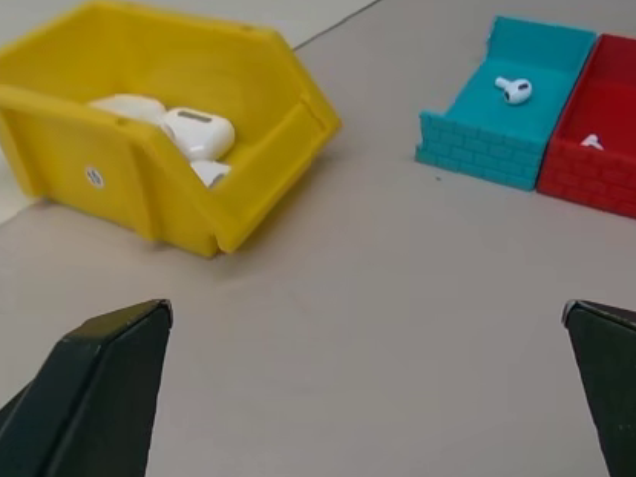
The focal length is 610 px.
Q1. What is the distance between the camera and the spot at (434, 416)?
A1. About 9.3in

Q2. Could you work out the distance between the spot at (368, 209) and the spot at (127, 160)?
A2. About 5.1in

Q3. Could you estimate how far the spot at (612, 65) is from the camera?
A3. About 16.2in

